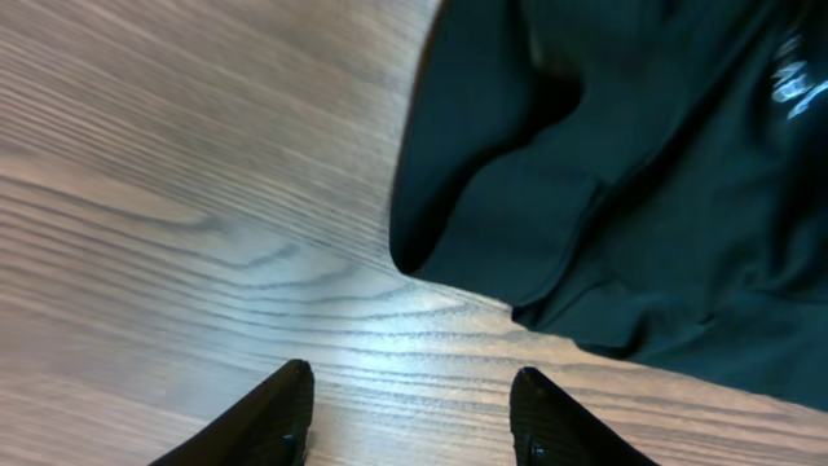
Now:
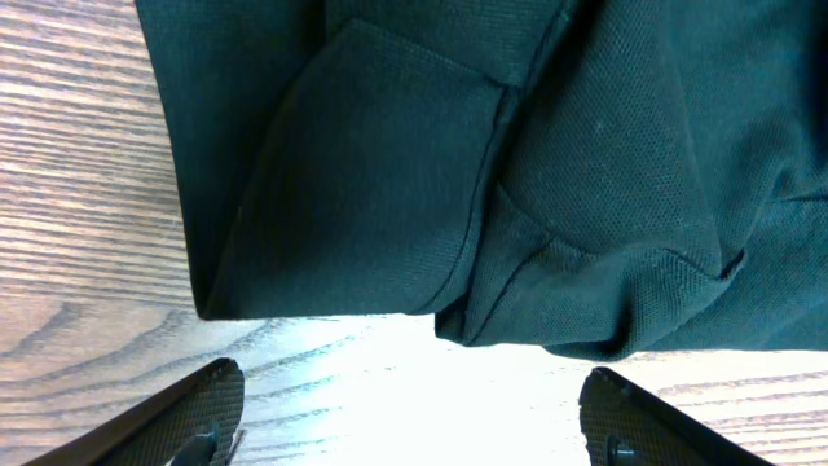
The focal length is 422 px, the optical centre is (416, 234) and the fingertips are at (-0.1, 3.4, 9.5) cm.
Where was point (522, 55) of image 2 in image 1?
[618, 169]
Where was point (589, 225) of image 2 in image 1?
[637, 276]
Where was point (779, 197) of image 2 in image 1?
[744, 286]
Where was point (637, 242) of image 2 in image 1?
[660, 291]
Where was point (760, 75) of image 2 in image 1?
[747, 213]
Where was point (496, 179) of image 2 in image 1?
[585, 235]
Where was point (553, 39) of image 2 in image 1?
[640, 166]
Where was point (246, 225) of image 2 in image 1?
[452, 229]
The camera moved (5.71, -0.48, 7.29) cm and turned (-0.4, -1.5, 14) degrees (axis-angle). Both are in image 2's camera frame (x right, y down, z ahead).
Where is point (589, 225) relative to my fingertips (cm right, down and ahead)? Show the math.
Same point in image 1: (637, 276)
Lens distortion: small
With the camera's turn undone = (637, 276) rotated by (0.4, 1.5, -14) degrees = (654, 217)
Shift in x = 654 - 589 = 65 px
Pixels from centre = 654 - 416 = 238 px
Depth = (focal length · move right - pixels from centre · move ahead) / shift = (422 · 5.71 - 238 · 7.29) / 65 = (2409.62 - 1735.02) / 65 = 674.6 / 65 = 10.4 cm
Right of the camera = (x - centre x) · depth / focal length = (589 - 416) · 10.4 / 422 = 4.3 cm
Down from the camera = (y - centre y) · depth / focal length = (225 - 234) · 10.4 / 422 = -0.2 cm
Offset = (right, down, depth) - fingertips = (4.3, -0.2, 10.4) - (-0.1, 3.4, 9.5) = (4.4, -3.6, 0.9) cm
Between the fingers? no
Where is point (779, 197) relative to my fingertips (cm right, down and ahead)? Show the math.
Same point in image 1: (744, 286)
Lens distortion: small, but there's too little parallax to triangulate reliably
Depth by eye ≈ 13.1 cm
Right of the camera ≈ 11.5 cm
Down from the camera ≈ -1.2 cm
Offset = (right, down, depth) - fingertips = (11.5, -1.2, 13.1) - (-0.1, 3.4, 9.5) = (11.6, -4.6, 3.6) cm
Between the fingers? no
